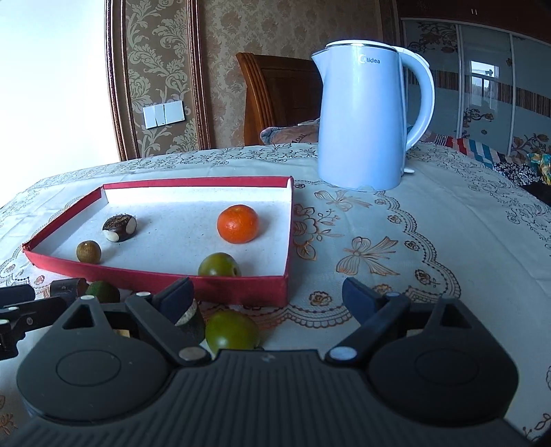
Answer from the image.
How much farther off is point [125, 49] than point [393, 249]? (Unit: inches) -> Behind point [393, 249], at a greater camera distance, sits point [125, 49], by 18.4 in.
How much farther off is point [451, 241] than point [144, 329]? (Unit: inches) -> Behind point [144, 329], at a greater camera distance, sits point [451, 241], by 6.7 in.
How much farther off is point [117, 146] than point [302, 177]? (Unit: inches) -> Behind point [302, 177], at a greater camera distance, sits point [117, 146], by 15.9 in.
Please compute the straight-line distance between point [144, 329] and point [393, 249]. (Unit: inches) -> The distance separating point [144, 329] and point [393, 249] is roughly 9.3 in.
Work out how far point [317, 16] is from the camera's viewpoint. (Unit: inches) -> Point [317, 16] is at a depth of 53.7 in.
